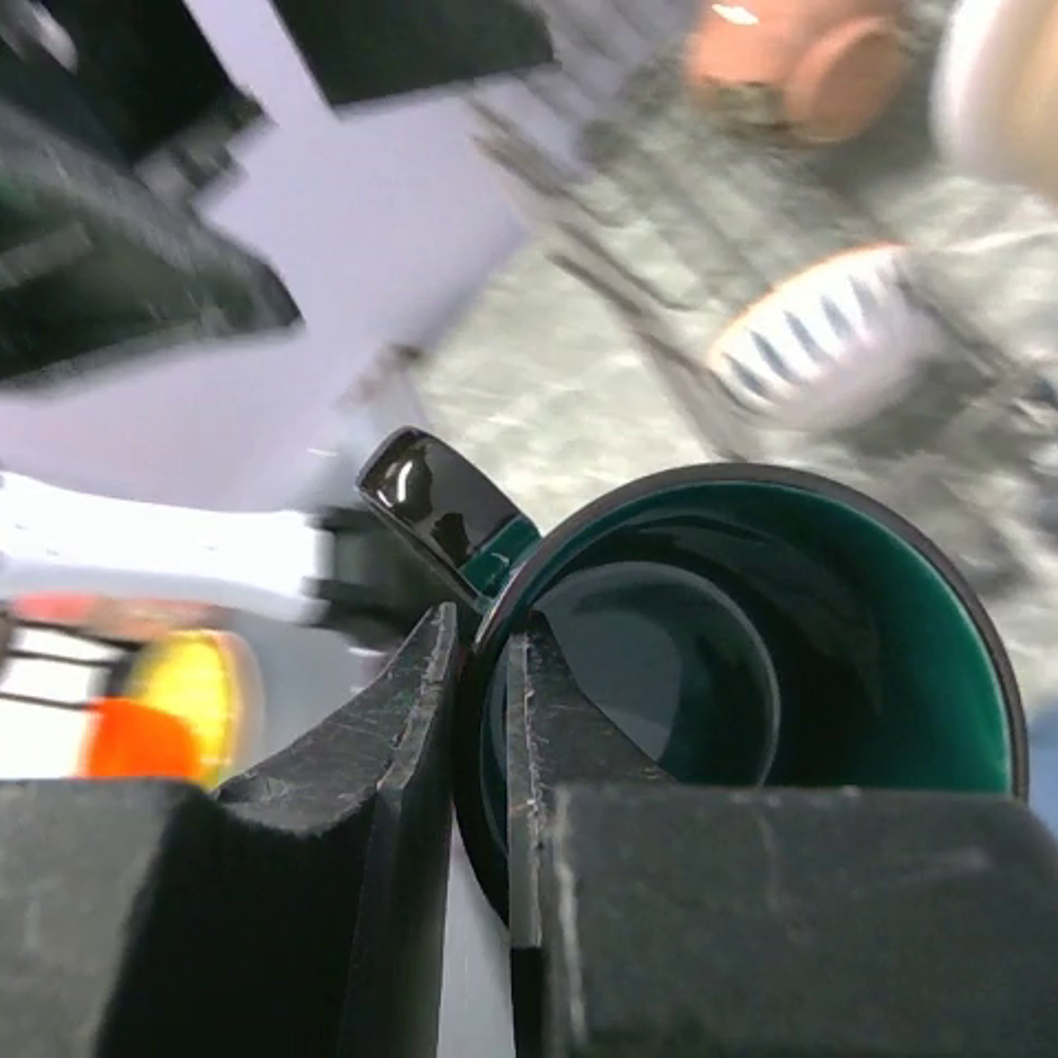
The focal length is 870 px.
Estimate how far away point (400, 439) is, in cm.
15.1
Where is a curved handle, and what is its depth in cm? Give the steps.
Location: (419, 483)
Edge pixels: (413, 545), (483, 475)
Apparent span = √((483 - 413)² + (545 - 475)²) = 99 px
Actual span ≈ 1.7 cm
Depth = focal length · actual span / apparent span = 870 · 1.7 / 99 = 14.9 cm
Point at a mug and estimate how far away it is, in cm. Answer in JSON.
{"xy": [768, 627], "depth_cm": 18.3}
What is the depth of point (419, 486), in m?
0.150
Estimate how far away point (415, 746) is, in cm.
8.7
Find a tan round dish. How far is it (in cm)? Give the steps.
Location: (805, 71)
Edge pixels: (686, 71), (907, 71)
Apparent span = 907 - 686 = 221 px
Actual span ≈ 12.2 cm
Depth = focal length · actual span / apparent span = 870 · 12.2 / 221 = 48.0 cm
